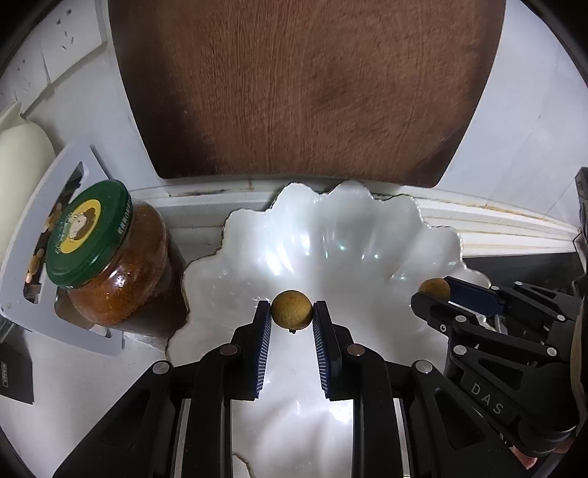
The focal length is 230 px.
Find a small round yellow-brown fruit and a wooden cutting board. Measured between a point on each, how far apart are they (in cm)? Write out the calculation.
Small round yellow-brown fruit: at (292, 309), depth ≈ 11.2 cm
Wooden cutting board: at (305, 88), depth ≈ 11.9 cm
Offset across the image ≈ 13.4 cm
Depth offset = 11.9 - 11.2 = 0.7 cm
Straight-line distance = √(offset across the image² + depth offset²) = √(13.4² + 0.7²) = 13.4 cm
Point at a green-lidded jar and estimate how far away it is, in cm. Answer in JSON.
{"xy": [110, 257], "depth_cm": 9.7}
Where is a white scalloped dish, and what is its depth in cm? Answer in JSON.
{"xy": [330, 235], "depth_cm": 23.6}
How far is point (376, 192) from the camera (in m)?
0.232
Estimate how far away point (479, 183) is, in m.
0.212
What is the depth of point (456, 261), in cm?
18.9
